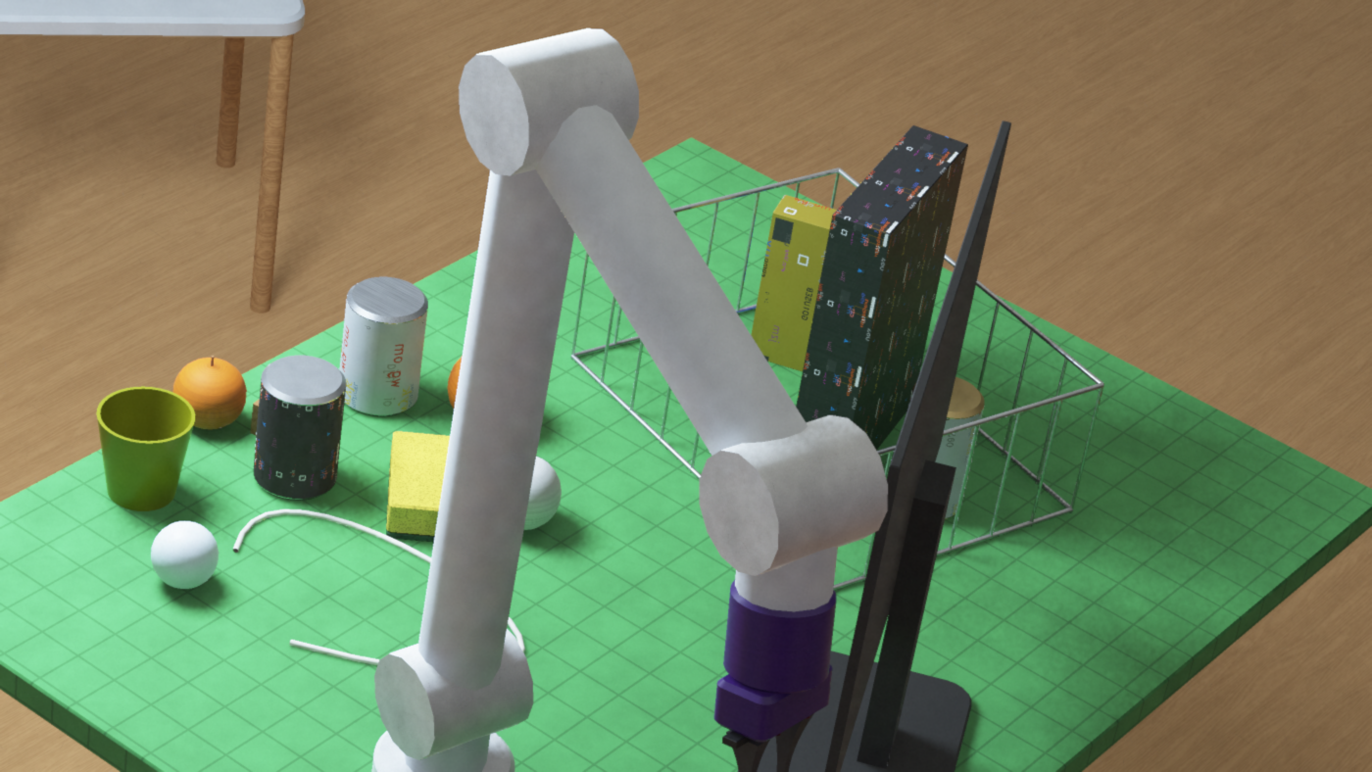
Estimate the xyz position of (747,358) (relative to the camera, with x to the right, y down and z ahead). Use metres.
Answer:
(0.041, -0.019, 2.302)

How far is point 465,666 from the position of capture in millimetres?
2650

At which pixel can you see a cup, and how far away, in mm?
[143,445], 2956 mm

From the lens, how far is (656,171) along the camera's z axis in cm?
360.9

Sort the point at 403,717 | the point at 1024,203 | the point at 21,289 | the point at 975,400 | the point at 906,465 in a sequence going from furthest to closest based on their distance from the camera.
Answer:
the point at 1024,203
the point at 21,289
the point at 975,400
the point at 403,717
the point at 906,465

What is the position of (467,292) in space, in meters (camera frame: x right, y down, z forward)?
(-0.212, -0.091, 3.369)

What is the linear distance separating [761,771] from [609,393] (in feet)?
1.792

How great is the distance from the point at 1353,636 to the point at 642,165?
2347 mm

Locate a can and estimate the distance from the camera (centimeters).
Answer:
[383, 345], 312.8 centimeters

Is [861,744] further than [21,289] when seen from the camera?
No

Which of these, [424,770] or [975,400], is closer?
[424,770]

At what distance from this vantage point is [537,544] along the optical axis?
10.007 ft

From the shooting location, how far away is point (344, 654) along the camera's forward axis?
2.880 metres

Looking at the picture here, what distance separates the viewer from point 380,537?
302.2cm

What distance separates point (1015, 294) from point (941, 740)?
2.230m

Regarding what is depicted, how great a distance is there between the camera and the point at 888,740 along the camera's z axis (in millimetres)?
2831

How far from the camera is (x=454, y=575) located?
2602 mm

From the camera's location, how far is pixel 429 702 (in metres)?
2.646

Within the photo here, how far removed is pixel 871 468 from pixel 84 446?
7.650ft
